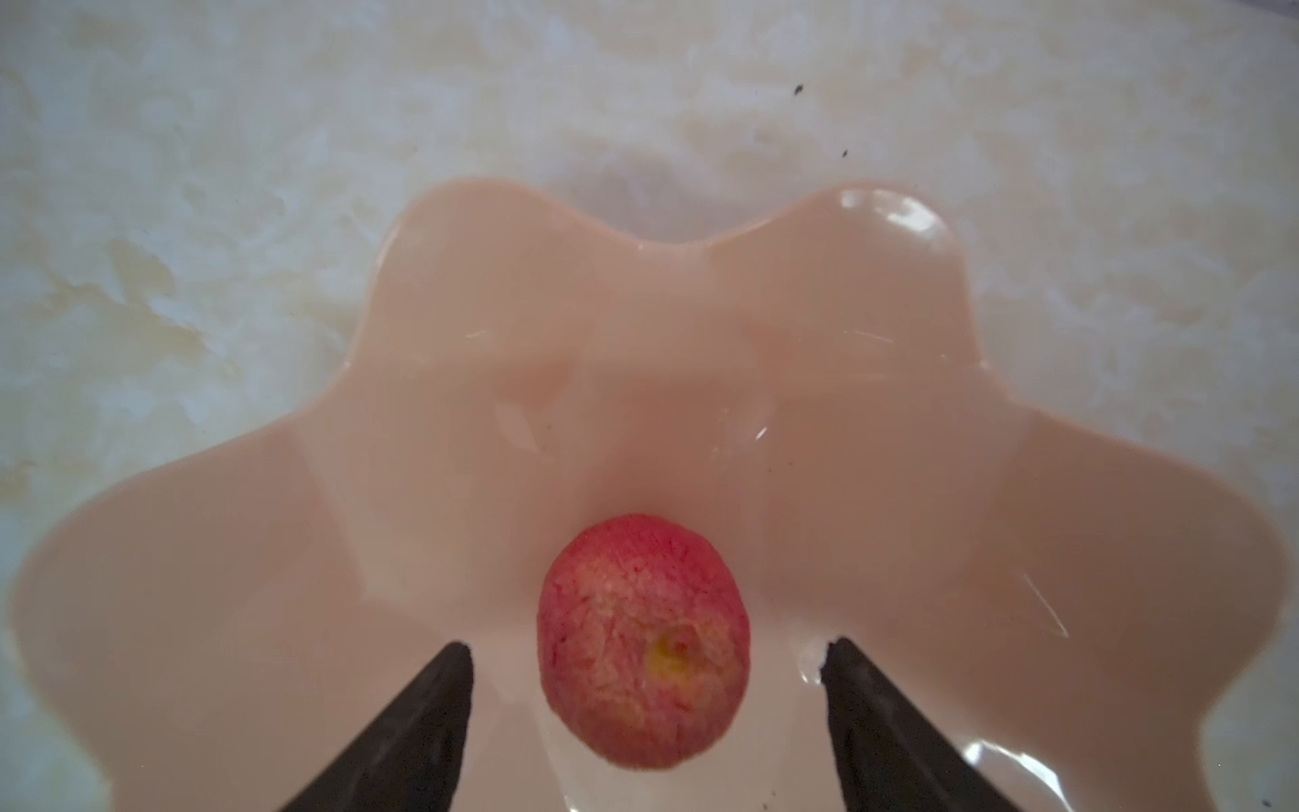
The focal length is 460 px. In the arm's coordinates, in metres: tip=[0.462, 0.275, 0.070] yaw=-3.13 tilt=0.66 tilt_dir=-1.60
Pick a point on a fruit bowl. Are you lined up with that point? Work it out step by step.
Fruit bowl: at (751, 384)
Going straight down, the gripper lands at: (639, 660)
Error right in the image ≈ 0.032 m
Error up in the image ≈ 0.061 m
Image right, in the arm's axes = (cos(yaw), sin(yaw)) = (cos(-3.13), sin(-3.13)) = (-1.000, -0.012)
Image up, in the arm's axes = (-sin(yaw), cos(yaw)) = (0.012, -1.000)
Move = error right × image right + error up × image up = 0.032 × (-1.000, -0.012) + 0.061 × (0.012, -1.000) = (-0.031, -0.061) m
Goal = tip + move = (0.462, 0.275) + (-0.031, -0.061) = (0.431, 0.214) m
Length of the move = √((-0.031)² + (-0.061)²) = 0.068 m
Lined up (within 0.02 m)? 0.068 ≥ 0.02, so no
